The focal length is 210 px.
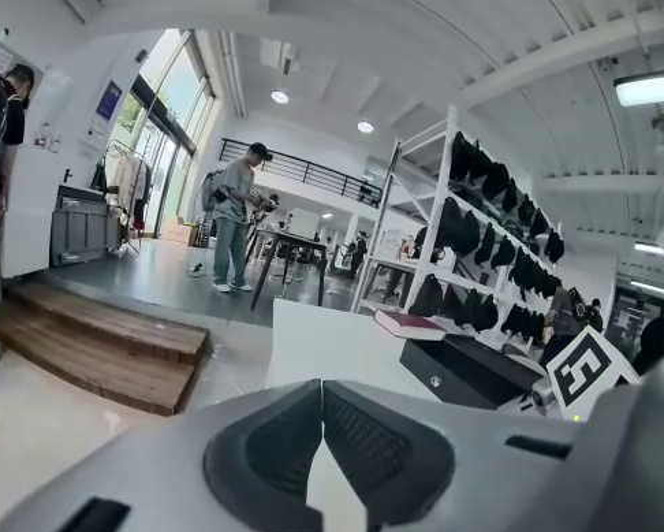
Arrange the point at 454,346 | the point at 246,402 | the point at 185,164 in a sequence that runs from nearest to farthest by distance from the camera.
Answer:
the point at 246,402 < the point at 454,346 < the point at 185,164

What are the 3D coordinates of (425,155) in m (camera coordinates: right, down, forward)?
(0.694, -0.820, 1.377)

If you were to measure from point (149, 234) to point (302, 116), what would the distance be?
5475mm

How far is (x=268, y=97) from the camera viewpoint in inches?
198.39

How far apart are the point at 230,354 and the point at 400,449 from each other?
1.665 metres

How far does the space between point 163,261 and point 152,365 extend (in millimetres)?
2071

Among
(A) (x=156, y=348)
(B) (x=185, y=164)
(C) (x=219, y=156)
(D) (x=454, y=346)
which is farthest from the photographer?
(C) (x=219, y=156)

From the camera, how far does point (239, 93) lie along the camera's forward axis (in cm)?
447.8

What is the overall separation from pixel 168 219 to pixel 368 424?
221.14 inches

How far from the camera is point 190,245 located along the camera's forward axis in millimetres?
4318

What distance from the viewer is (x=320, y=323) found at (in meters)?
0.566

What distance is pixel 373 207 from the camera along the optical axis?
6844 mm

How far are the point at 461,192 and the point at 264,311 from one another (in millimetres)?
1852

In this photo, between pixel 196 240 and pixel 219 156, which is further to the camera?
pixel 219 156

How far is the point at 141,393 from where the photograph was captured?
2.112 ft

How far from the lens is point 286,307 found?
62.3 centimetres

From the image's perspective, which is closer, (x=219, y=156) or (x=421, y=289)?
(x=421, y=289)

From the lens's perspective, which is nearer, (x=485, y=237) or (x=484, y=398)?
(x=484, y=398)

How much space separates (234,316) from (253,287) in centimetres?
99.0

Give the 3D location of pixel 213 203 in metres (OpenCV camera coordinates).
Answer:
(-1.290, -0.713, 2.027)

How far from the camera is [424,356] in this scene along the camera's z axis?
370 mm

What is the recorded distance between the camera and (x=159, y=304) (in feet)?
3.991

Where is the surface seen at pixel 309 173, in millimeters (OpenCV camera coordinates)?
(-690, -2977, 6281)
